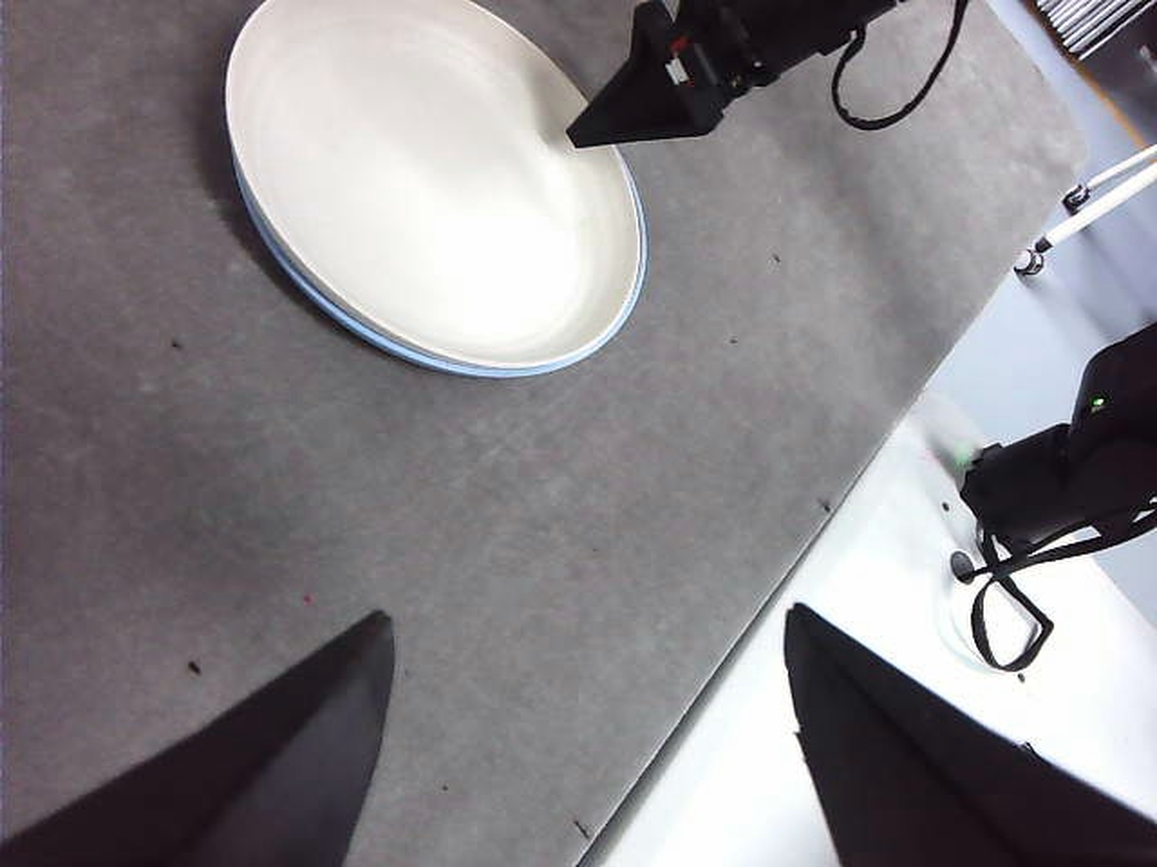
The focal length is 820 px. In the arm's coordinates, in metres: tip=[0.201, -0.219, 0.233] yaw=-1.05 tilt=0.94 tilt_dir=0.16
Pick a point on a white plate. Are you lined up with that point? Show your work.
White plate: pixel (420, 190)
Where the gripper would land if it went straight down: (339, 776)
Error right in the picture ≈ -0.002 m
Error up in the picture ≈ 0.259 m
Picture right, in the arm's axes = (cos(yaw), sin(yaw)) = (cos(-1.05), sin(-1.05)) = (0.498, -0.867)
Picture up, in the arm's axes = (-sin(yaw), cos(yaw)) = (0.867, 0.498)
Move = error right · picture right + error up · picture up = -0.002 · (0.498, -0.867) + 0.259 · (0.867, 0.498) = (0.224, 0.131) m
Target = tip + move = (0.201, -0.219) + (0.224, 0.131) = (0.425, -0.088) m
Length of the move = √(0.224² + 0.131²) = 0.259 m
Lined up (within 0.02 m)? 0.259 ≥ 0.02, so no
